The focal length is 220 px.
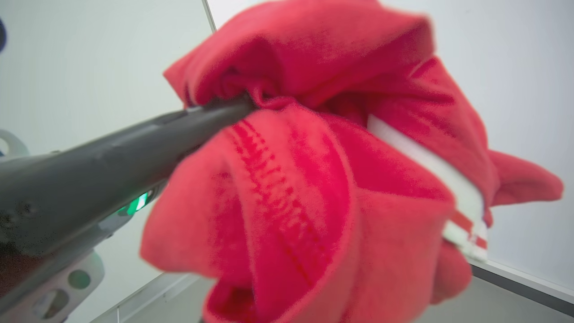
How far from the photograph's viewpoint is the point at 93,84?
22.18 inches

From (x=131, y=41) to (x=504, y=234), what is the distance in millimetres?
1072

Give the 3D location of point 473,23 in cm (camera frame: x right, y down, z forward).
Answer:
(32.4, -26.4, 34.8)

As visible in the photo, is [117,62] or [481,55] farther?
[117,62]

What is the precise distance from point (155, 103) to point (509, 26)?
0.81 m

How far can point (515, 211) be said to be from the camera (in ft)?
1.42

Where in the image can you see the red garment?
(314,179)

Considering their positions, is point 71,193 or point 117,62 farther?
point 117,62

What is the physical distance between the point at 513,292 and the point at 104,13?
124.6cm

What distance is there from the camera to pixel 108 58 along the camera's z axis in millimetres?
574

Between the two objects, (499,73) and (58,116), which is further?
(58,116)

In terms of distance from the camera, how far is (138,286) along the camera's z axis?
692mm

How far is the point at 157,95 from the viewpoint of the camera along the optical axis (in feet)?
2.13

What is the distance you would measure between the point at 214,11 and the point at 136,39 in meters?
0.28

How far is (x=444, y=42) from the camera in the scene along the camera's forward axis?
1.287 feet

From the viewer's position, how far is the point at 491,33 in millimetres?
336

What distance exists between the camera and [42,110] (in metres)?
0.51

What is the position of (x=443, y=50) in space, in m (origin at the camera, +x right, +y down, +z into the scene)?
(0.305, -0.246, 0.400)
